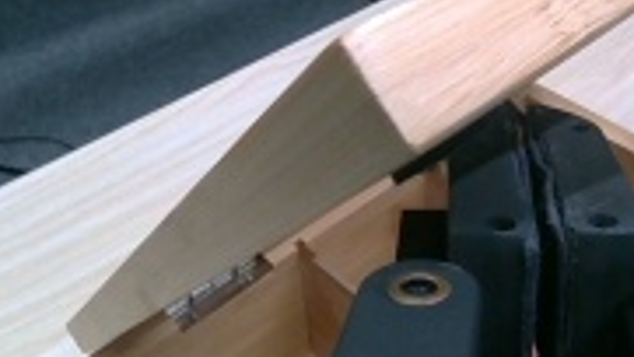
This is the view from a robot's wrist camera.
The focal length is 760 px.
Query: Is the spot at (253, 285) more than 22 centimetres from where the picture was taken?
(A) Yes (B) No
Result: (A)
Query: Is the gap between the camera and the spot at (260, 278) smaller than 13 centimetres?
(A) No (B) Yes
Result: (A)
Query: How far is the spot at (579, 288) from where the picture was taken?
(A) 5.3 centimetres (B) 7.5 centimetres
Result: (B)
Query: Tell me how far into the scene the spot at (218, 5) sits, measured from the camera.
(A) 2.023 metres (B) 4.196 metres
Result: (A)
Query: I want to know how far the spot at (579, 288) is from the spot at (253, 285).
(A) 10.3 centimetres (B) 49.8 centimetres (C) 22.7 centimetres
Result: (C)
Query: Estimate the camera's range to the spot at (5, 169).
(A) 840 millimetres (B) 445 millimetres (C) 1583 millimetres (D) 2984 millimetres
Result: (C)
